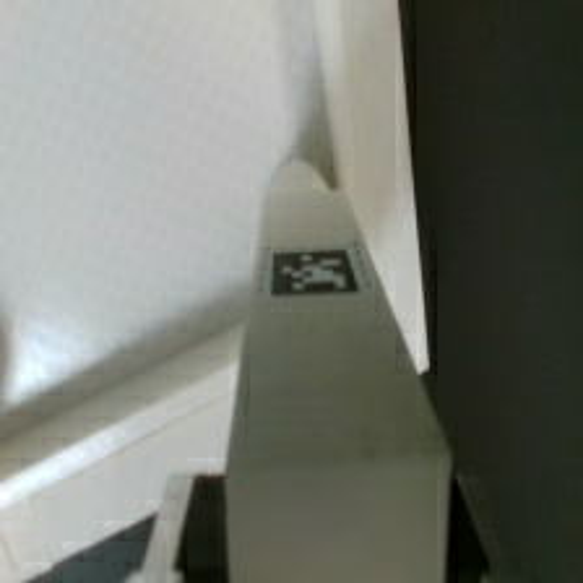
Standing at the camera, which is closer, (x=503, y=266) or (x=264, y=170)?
(x=264, y=170)

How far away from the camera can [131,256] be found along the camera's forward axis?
0.185 m

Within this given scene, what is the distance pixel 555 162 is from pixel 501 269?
0.037 m

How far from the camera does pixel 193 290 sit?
7.50 inches

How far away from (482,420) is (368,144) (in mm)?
117

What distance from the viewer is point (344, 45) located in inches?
6.00

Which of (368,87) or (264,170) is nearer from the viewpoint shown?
(368,87)

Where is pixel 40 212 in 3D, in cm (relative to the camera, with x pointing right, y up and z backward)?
(-11.0, 1.8, -17.8)

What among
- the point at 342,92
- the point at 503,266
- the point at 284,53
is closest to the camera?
the point at 342,92

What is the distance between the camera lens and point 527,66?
18.8 centimetres

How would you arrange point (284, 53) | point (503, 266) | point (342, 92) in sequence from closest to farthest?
point (342, 92) < point (284, 53) < point (503, 266)

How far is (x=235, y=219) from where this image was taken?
0.187 m

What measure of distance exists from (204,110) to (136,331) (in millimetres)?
66

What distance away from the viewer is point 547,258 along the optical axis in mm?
206

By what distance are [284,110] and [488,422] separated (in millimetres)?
142

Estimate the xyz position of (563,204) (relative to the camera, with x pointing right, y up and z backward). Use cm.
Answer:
(13.1, 2.3, -20.2)

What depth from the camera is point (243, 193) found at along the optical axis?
18.5 cm

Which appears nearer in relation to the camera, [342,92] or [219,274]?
[342,92]

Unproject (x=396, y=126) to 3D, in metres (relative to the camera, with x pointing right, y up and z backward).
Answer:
(0.039, 0.035, -0.159)

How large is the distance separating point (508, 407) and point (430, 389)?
0.146 feet

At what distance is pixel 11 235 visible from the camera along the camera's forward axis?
179mm

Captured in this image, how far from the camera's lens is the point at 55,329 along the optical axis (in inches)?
7.40
